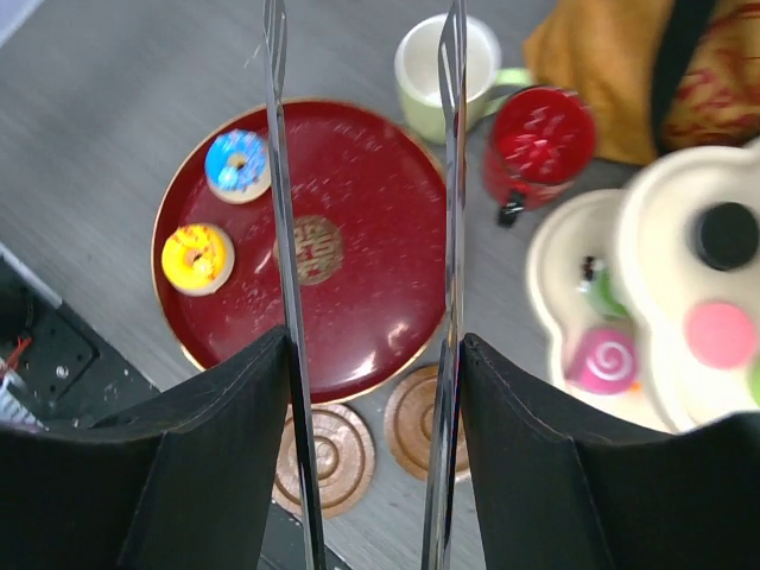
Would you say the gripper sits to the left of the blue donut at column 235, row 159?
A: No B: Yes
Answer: A
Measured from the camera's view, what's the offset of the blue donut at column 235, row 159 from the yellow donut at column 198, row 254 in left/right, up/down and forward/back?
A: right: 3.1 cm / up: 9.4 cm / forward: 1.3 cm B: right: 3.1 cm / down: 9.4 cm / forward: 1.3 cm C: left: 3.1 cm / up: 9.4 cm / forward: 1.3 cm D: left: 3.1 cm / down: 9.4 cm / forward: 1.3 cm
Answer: A
